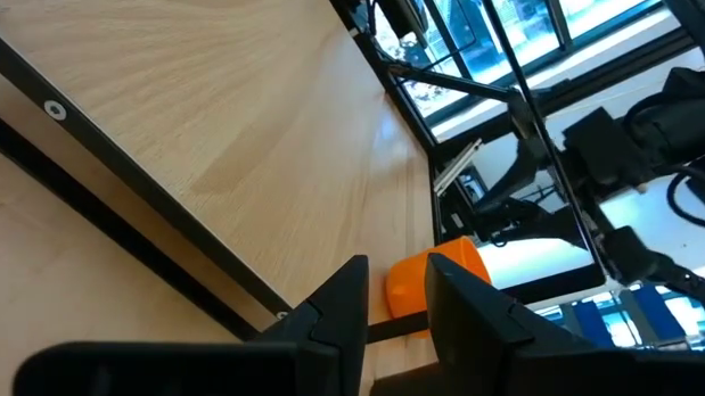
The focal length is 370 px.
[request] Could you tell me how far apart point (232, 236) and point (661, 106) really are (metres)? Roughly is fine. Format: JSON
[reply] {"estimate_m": 0.36}
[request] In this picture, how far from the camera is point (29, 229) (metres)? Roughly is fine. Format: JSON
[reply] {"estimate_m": 0.15}
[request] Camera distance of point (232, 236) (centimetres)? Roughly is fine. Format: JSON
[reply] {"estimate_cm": 18}
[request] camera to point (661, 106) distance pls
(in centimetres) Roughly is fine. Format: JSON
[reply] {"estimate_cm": 31}
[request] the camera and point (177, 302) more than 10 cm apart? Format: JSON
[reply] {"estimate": true}
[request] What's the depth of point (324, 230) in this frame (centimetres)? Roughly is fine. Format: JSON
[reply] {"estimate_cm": 26}
